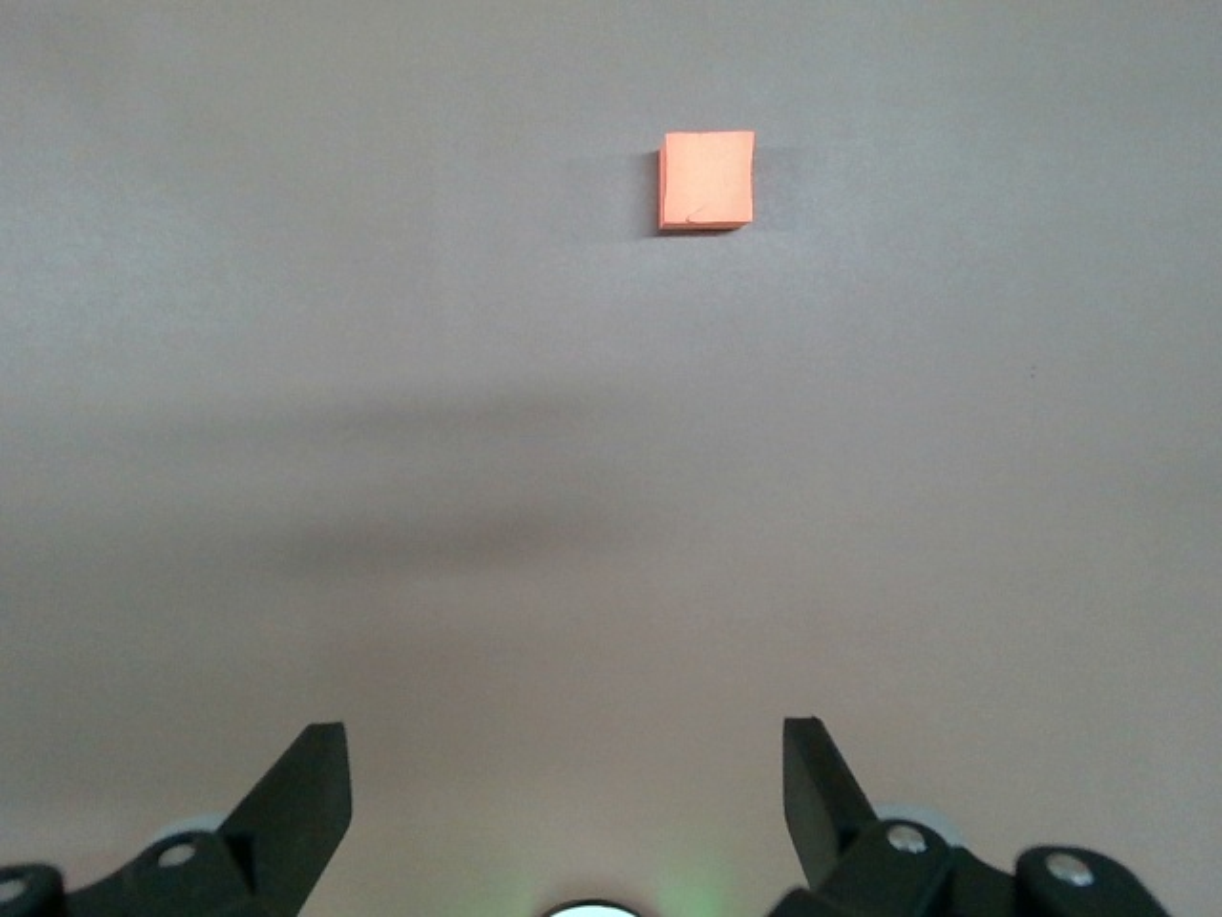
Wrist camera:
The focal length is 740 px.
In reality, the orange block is 0.065 meters wide.
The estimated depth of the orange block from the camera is 0.520 meters.
